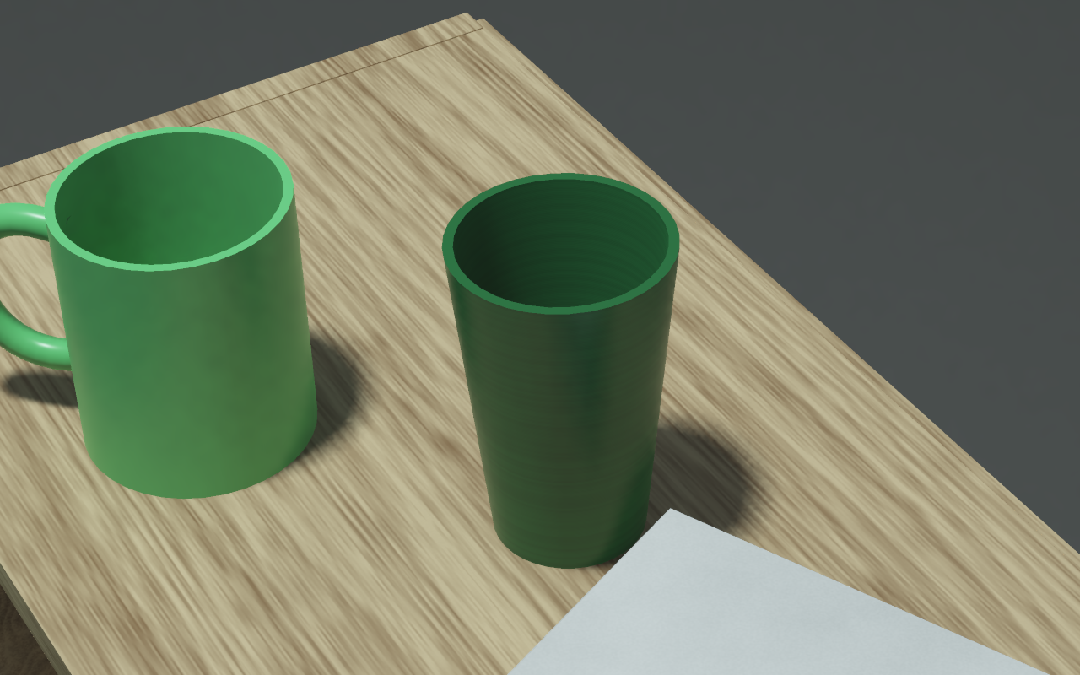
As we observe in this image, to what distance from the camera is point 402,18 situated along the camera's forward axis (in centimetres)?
348.0

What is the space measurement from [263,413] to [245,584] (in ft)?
0.174

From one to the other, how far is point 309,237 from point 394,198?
3.5cm

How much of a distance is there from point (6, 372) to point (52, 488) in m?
0.061

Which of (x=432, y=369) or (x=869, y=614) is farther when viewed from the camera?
(x=432, y=369)

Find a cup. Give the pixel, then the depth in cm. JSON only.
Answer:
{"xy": [564, 364], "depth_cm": 73.2}

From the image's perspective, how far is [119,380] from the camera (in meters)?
0.795

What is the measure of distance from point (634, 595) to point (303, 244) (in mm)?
264

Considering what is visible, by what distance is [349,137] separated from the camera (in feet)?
3.172

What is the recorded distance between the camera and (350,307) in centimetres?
89.0

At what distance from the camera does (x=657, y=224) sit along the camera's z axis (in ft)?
2.478

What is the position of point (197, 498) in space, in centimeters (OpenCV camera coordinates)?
(-10.3, 4.8, 81.8)

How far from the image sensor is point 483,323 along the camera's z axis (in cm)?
73.3

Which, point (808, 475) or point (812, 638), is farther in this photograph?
point (808, 475)

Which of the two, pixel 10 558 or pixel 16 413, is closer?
pixel 10 558

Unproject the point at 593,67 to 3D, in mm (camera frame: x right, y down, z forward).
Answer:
(66, -333, 3376)

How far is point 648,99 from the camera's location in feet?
10.884

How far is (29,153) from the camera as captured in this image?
10.720 ft
